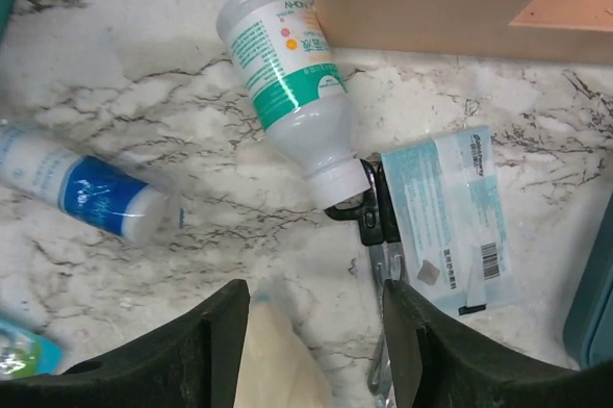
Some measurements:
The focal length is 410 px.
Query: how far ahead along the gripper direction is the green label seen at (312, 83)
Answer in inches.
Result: 3 in
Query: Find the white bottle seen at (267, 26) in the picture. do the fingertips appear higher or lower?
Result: lower
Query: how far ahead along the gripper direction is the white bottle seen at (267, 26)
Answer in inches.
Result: 4 in
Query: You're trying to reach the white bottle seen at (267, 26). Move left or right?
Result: left
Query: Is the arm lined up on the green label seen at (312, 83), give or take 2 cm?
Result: nope
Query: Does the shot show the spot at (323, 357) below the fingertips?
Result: yep
